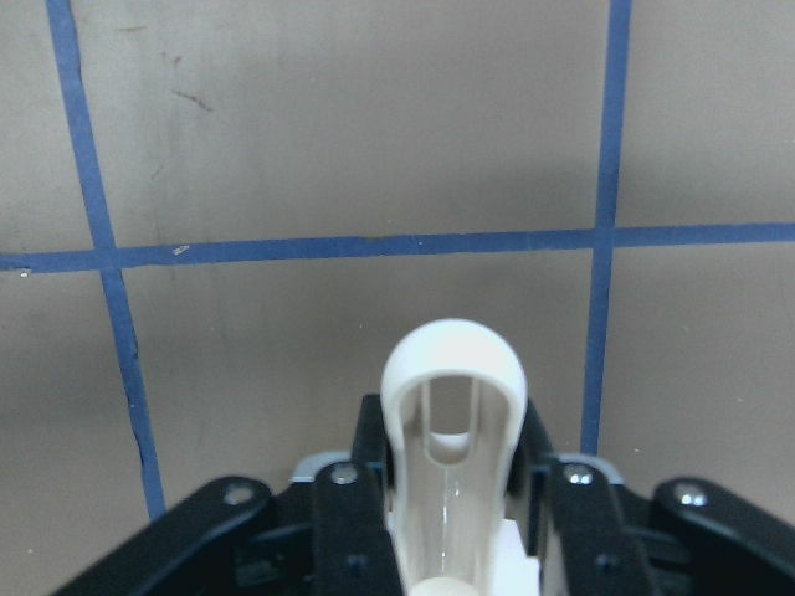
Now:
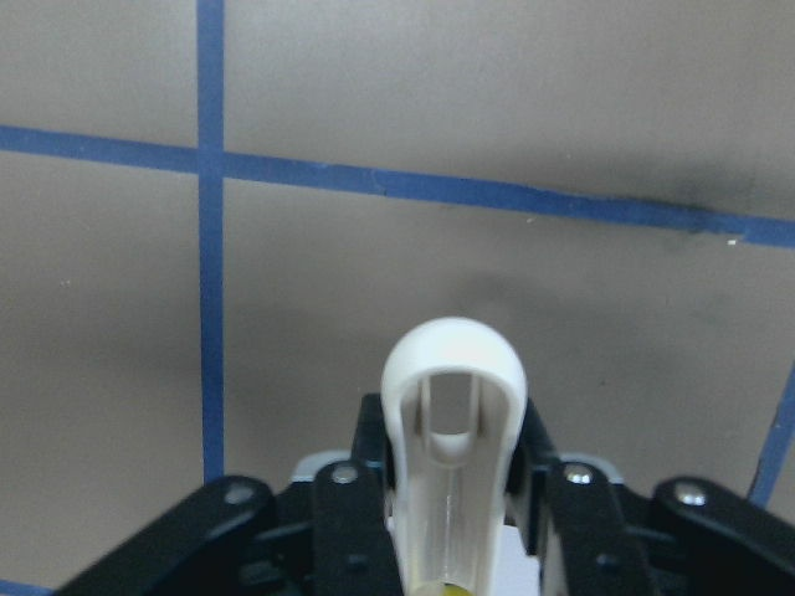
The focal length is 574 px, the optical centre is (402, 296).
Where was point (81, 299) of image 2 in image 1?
out of view
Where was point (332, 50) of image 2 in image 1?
out of view
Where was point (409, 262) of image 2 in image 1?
out of view
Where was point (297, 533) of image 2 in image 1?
on the gripper
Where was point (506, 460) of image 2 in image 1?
moved
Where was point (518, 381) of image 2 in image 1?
moved
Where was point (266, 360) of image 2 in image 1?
out of view
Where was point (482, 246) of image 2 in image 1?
out of view
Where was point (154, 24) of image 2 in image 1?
out of view
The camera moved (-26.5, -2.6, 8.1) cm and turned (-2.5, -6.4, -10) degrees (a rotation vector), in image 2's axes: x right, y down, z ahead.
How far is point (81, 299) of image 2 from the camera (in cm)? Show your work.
Match in image 1: out of view, so can't triangulate
Estimated depth ≈ 25.1 cm
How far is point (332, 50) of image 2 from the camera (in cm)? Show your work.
Match in image 1: out of view, so can't triangulate
Estimated depth ≈ 21.2 cm
